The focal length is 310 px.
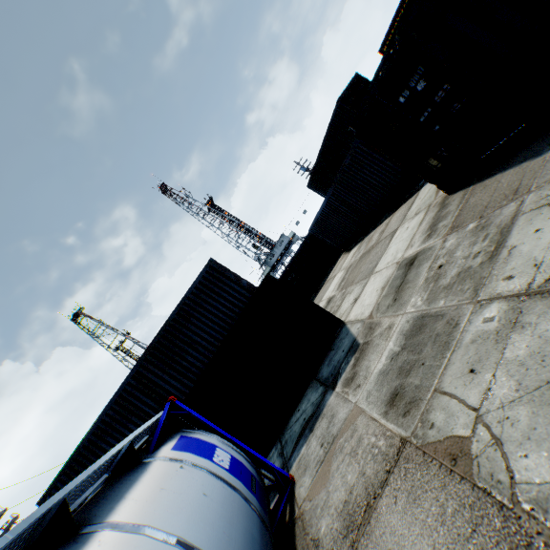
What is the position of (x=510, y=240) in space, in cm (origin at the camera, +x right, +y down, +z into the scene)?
(321, -47, 417)

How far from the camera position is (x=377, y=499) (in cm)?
351

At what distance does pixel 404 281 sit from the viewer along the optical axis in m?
7.03

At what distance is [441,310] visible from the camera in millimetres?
4725

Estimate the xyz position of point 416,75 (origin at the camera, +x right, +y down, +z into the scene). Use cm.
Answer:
(263, -368, 575)

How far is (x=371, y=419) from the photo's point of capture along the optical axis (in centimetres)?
470

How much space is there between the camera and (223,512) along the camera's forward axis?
367 cm

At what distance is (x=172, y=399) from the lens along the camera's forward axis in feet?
20.2

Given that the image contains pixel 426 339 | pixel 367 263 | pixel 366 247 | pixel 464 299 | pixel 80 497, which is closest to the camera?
pixel 80 497

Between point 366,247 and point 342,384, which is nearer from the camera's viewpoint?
point 342,384

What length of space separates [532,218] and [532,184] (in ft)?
2.78

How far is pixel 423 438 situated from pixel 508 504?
123cm

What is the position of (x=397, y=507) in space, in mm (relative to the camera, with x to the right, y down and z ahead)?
(1297, 2461, 3164)

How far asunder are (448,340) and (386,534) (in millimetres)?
2381

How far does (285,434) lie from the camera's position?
846cm

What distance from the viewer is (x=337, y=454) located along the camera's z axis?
16.6ft

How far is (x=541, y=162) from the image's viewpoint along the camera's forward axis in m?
4.61

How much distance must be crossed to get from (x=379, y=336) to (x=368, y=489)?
3.16 m

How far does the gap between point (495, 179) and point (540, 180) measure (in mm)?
1534

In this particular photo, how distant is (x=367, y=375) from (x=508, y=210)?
142 inches

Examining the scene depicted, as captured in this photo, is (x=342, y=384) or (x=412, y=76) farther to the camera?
(x=342, y=384)

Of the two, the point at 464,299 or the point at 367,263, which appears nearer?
the point at 464,299

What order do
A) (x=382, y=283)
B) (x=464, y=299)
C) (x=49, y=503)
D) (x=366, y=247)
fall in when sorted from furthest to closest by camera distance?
1. (x=366, y=247)
2. (x=382, y=283)
3. (x=464, y=299)
4. (x=49, y=503)
